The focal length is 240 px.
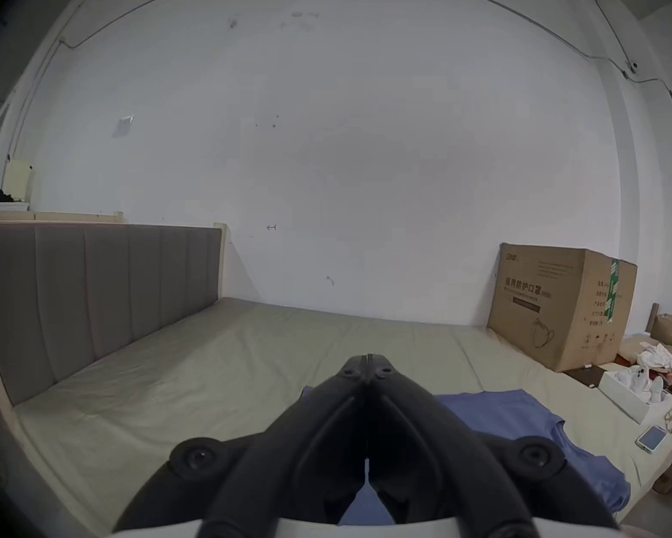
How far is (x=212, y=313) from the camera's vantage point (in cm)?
96.7

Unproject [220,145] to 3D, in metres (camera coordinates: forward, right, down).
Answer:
(1.154, -0.654, -0.664)

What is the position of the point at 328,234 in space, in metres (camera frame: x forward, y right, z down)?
(1.183, -0.040, -0.168)

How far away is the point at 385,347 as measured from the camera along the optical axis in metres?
0.85

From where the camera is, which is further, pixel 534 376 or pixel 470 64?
pixel 470 64

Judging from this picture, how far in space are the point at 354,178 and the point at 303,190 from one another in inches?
10.08

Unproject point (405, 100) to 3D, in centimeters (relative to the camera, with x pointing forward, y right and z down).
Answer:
(106.8, 34.9, -90.8)

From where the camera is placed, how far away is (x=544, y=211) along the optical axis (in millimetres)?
1091

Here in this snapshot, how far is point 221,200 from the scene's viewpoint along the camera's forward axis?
1.19 m

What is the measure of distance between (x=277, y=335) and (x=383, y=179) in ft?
2.81

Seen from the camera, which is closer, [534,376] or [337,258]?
[534,376]

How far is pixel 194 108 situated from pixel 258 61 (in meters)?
0.48

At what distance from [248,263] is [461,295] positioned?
3.714ft

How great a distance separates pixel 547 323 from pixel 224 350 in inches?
46.93

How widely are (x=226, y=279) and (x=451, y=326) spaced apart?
3.987ft

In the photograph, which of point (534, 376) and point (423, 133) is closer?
point (534, 376)

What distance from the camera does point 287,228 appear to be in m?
1.19

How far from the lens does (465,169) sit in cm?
109.9

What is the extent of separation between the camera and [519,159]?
106.0 cm

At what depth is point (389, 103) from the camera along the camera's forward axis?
1077mm

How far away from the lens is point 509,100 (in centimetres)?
100.7
